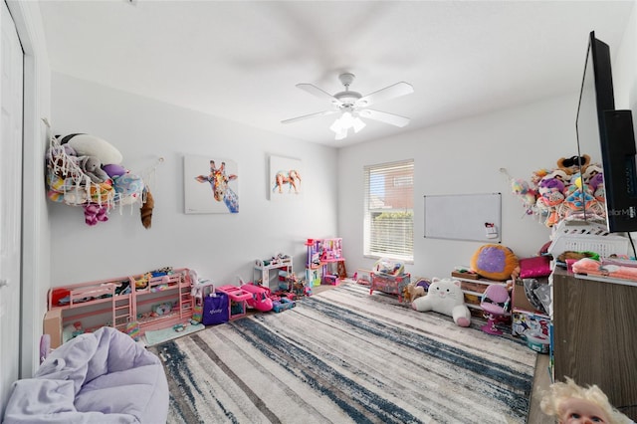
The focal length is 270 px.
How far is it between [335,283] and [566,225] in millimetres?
2852

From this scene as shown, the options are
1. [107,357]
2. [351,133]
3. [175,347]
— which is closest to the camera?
[107,357]

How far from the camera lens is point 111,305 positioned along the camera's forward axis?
8.20ft

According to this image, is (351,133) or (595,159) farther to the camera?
(351,133)

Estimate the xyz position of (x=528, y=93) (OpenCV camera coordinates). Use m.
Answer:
(2.07, -1.17, 2.62)

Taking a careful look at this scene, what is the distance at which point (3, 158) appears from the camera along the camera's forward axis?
0.98 m

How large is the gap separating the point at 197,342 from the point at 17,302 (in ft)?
4.74

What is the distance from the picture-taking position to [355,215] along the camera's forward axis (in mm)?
4570

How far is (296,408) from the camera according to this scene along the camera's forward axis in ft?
5.21

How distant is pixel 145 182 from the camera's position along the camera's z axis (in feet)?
8.83

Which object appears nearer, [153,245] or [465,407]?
[465,407]

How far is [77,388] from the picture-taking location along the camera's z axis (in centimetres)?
116

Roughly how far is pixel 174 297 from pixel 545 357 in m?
3.45

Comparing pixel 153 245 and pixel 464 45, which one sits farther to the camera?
pixel 153 245

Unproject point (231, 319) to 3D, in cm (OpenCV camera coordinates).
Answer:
(-94, 116, 286)

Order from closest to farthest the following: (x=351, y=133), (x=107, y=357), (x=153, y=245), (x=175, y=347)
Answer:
(x=107, y=357) → (x=175, y=347) → (x=153, y=245) → (x=351, y=133)

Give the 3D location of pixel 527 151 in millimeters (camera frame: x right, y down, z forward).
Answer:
(2281, -659, 2910)

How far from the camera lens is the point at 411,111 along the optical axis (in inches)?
121

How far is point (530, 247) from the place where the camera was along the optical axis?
9.51 ft

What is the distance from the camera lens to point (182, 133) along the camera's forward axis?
9.67ft

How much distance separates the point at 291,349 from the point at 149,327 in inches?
56.3

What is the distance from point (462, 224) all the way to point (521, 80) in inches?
65.5

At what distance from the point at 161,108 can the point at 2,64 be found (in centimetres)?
198
